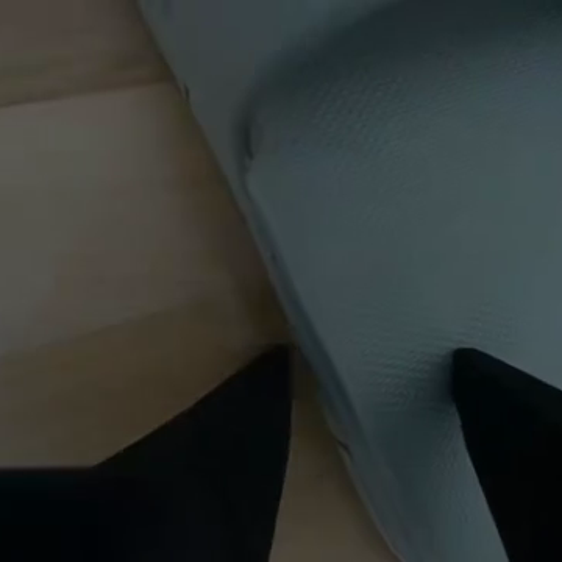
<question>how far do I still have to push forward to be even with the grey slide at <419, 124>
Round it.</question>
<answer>2 cm</answer>
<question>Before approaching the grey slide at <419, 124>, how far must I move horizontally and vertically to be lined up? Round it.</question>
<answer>right: 1 cm, then up: 5 cm</answer>
